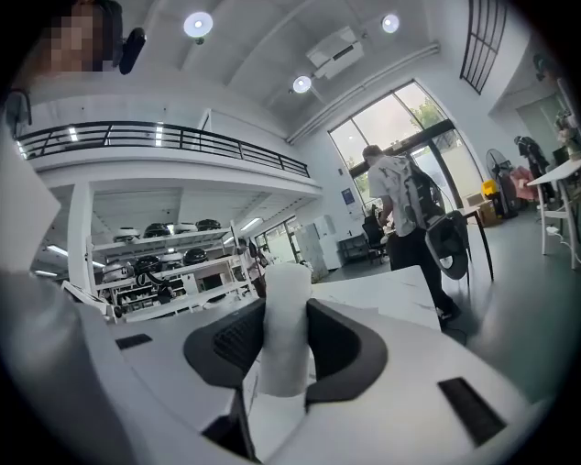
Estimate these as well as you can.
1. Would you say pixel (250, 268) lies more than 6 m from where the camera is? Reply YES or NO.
NO
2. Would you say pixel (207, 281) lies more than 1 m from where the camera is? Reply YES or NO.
YES
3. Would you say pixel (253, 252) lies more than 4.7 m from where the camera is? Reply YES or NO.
NO
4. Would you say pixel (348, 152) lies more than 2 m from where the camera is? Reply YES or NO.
YES
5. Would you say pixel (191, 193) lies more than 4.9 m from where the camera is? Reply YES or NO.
NO
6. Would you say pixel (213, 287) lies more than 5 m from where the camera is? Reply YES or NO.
NO
